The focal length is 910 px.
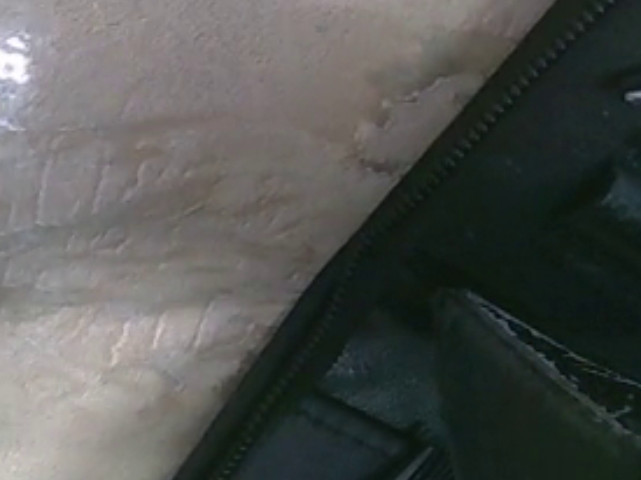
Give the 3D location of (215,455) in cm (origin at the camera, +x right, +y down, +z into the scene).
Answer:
(-1.9, 3.7, 16.0)

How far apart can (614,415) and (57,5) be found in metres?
0.089

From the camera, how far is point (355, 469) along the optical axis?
6.51 inches

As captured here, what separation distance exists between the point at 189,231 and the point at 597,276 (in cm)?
6.6

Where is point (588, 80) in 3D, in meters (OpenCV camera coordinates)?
(0.038, -0.023, 0.134)

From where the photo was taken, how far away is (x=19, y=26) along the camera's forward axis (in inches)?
4.96

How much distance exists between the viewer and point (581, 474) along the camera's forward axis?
96mm

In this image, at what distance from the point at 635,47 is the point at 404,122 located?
0.113 ft

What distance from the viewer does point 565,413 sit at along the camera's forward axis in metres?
0.099

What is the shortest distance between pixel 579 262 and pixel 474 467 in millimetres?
39

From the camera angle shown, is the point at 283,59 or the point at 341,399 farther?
the point at 341,399

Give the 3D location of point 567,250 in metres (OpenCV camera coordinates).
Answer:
(0.039, 0.001, 0.149)

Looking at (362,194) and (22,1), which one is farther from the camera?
(362,194)

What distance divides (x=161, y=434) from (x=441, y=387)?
2.16 inches

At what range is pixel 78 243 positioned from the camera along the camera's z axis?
147mm

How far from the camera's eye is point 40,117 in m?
0.134

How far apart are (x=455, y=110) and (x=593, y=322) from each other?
0.145 feet

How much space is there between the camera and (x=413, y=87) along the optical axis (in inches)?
5.51

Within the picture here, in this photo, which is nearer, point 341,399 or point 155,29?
point 155,29

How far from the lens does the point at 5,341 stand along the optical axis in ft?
0.511

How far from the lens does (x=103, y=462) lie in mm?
174
